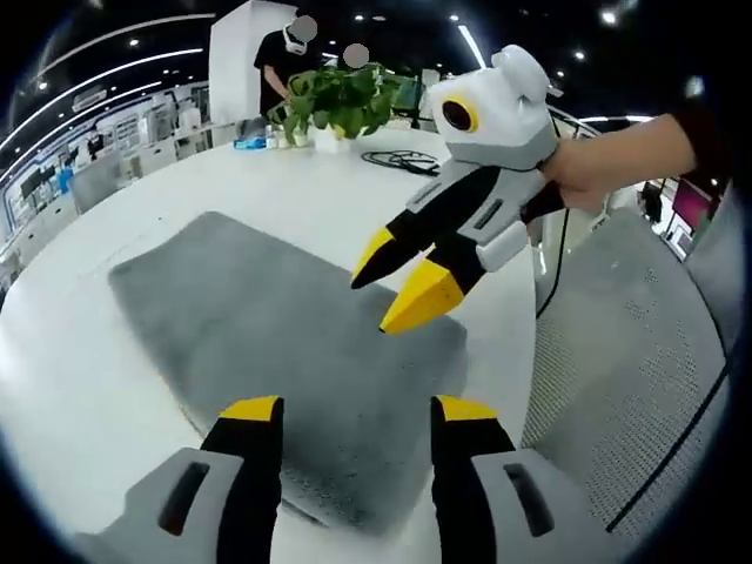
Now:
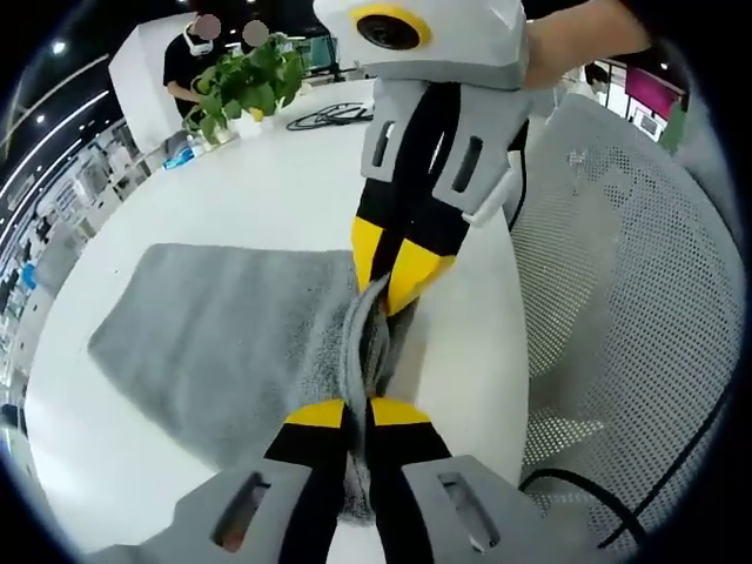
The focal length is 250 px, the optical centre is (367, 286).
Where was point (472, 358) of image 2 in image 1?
hidden
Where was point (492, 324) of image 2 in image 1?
[504, 390]
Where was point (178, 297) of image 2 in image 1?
[223, 268]
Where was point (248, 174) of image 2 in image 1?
[317, 185]
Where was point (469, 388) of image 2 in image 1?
hidden
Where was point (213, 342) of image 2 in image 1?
[249, 322]
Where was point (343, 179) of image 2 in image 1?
hidden
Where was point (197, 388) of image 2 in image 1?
[218, 358]
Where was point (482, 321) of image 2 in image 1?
[496, 384]
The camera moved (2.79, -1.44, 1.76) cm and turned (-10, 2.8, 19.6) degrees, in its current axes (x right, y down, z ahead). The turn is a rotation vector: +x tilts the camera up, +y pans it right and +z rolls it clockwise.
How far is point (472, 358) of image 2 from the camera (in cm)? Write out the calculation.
In image 1: hidden, so can't triangulate
Depth ≈ 15.0 cm
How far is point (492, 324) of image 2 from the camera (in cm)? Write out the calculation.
In image 1: (504, 390)
Lens distortion: too large to triangulate
Depth ≈ 16.3 cm
